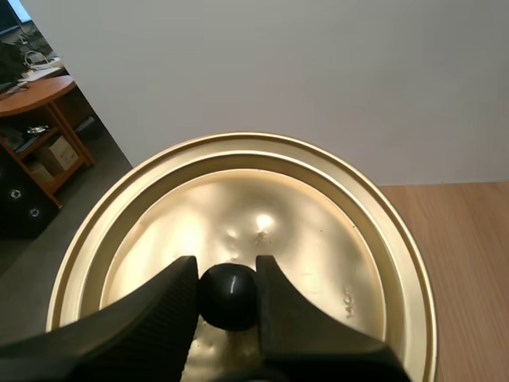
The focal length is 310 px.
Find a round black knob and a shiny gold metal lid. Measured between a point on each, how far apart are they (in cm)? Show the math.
Round black knob: pixel (227, 286), depth ≈ 11.3 cm
Shiny gold metal lid: pixel (232, 198), depth ≈ 15.4 cm
Gap in the image plane ≈ 3.1 cm
Depth gap = 15.4 - 11.3 = 4.1 cm
Straight-line distance = √(gap in the image plane² + depth gap²) = √(3.1² + 4.1²) = 5.1 cm
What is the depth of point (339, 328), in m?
0.06
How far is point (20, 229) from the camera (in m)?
1.87
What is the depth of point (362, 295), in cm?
13.1
